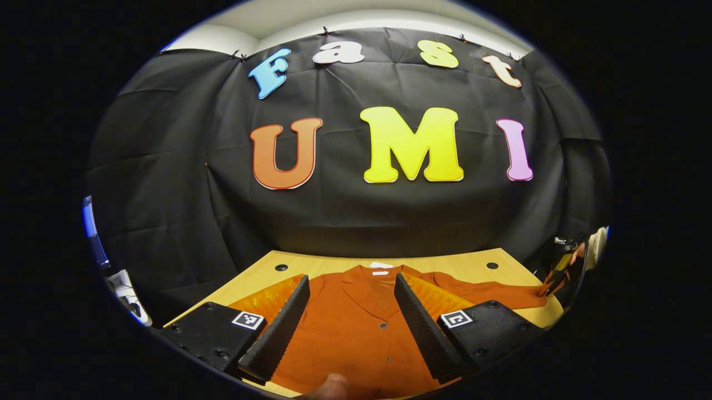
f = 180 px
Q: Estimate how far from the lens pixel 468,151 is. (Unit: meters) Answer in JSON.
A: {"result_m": 0.512}
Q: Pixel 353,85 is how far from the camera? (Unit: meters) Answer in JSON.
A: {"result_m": 0.534}
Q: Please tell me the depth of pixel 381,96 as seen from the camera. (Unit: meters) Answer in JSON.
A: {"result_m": 0.525}
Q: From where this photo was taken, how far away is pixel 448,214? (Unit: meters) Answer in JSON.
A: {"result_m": 0.583}
